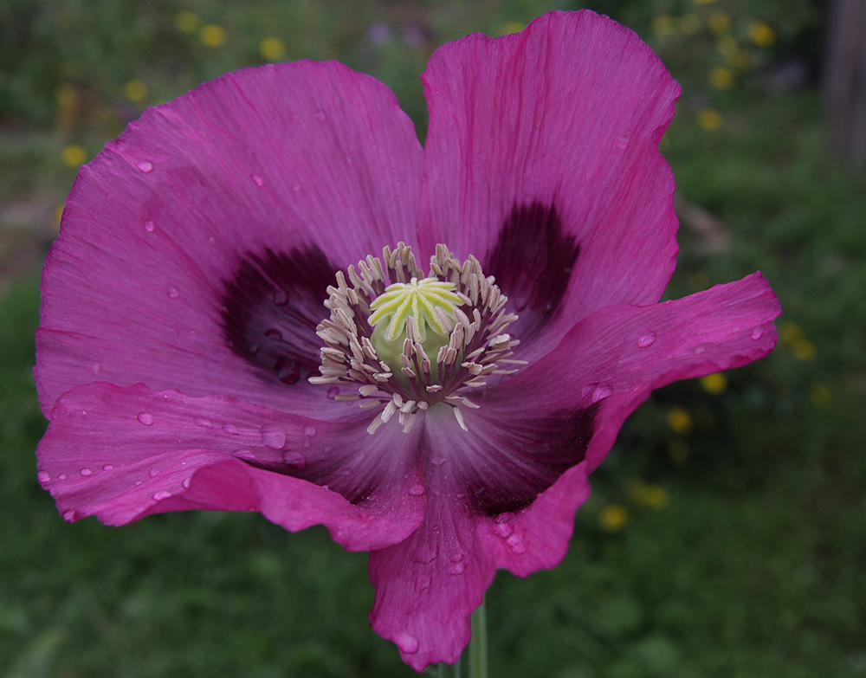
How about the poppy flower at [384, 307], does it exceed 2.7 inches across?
Yes.
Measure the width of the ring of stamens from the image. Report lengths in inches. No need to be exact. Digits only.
1
